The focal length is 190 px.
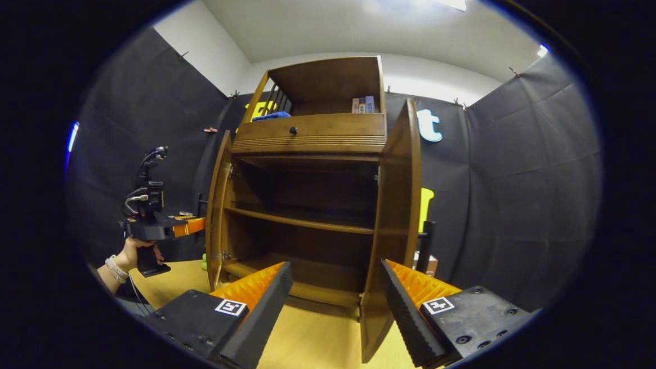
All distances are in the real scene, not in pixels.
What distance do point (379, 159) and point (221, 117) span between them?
1401 mm

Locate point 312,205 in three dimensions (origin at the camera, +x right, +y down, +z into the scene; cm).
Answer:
(-7.6, 11.8, 86.8)

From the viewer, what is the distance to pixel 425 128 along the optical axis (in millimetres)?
1007

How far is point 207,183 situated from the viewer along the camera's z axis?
3.630ft

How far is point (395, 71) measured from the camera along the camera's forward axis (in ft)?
5.169

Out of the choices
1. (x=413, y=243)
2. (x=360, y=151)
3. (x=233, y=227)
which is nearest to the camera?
(x=413, y=243)

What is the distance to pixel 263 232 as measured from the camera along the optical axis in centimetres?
87.1

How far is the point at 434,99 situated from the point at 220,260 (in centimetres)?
170.2

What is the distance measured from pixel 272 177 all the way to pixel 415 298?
3.001ft

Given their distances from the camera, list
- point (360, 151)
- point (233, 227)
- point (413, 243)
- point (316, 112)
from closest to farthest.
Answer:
point (413, 243), point (360, 151), point (233, 227), point (316, 112)

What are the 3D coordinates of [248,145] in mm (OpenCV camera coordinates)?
(-298, -162, 612)

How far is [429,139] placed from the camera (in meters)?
0.988

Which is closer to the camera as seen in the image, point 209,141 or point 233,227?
point 233,227

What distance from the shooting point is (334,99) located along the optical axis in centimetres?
102.2

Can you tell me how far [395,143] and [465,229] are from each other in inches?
39.68

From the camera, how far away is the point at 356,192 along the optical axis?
830mm

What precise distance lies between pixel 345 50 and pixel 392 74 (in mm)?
882

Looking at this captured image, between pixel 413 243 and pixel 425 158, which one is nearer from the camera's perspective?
pixel 413 243

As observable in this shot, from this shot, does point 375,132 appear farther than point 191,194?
No

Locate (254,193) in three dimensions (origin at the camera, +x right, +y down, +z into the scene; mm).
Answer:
(-335, 48, 781)

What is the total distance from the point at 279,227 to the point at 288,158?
53.7cm

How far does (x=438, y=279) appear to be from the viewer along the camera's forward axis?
844 mm

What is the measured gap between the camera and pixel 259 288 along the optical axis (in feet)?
0.320
